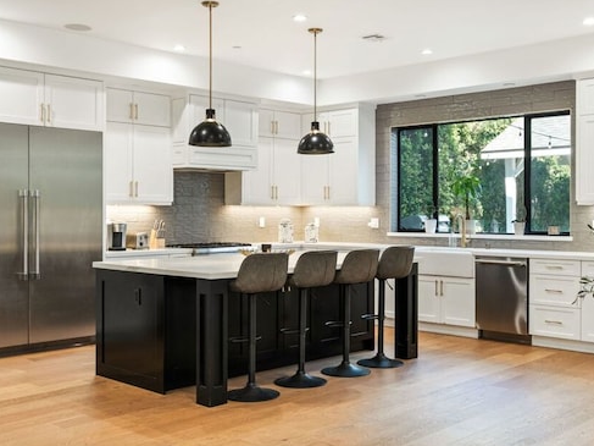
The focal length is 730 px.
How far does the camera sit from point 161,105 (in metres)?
7.63

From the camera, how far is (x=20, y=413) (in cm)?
454

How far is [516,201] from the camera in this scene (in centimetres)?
757

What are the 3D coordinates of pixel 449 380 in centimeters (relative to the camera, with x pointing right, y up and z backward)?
(113, -116, -531)

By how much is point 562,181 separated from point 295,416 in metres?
4.15

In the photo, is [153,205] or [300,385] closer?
[300,385]

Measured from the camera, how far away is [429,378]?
17.7 ft

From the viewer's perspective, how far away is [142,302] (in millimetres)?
5060

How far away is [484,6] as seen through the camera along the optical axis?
561 cm

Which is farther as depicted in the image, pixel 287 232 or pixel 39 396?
pixel 287 232

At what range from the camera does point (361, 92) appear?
8.29m

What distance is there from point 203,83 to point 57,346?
9.67 ft

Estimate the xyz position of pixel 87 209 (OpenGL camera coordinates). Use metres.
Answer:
(-1.92, 0.12, -6.74)

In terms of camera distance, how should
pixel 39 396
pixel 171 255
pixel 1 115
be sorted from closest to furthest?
1. pixel 39 396
2. pixel 1 115
3. pixel 171 255

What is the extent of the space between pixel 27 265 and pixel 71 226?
1.72 feet

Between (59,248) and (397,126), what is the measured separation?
4077mm

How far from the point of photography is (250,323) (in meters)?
4.85

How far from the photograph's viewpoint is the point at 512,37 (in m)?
6.55

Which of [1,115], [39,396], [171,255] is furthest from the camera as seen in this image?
[171,255]

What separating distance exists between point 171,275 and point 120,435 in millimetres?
1163

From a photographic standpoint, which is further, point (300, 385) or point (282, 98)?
point (282, 98)

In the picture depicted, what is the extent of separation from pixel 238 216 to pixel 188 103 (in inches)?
67.4

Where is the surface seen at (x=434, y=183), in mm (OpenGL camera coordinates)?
(1580, 448, -8270)
